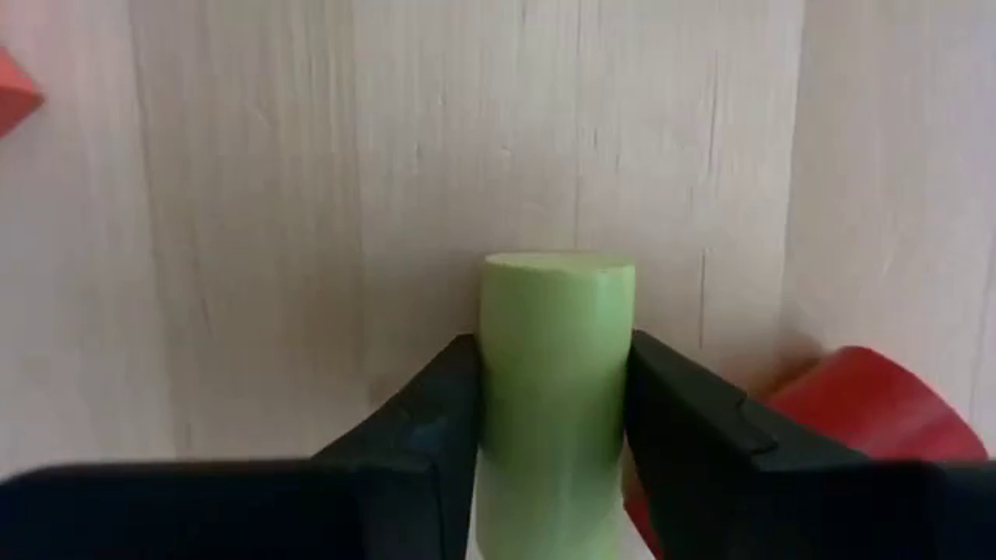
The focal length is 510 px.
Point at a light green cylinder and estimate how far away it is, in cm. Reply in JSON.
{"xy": [553, 391], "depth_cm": 8.6}
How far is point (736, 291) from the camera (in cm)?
11.1
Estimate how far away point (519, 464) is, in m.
0.09
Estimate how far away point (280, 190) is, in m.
0.11
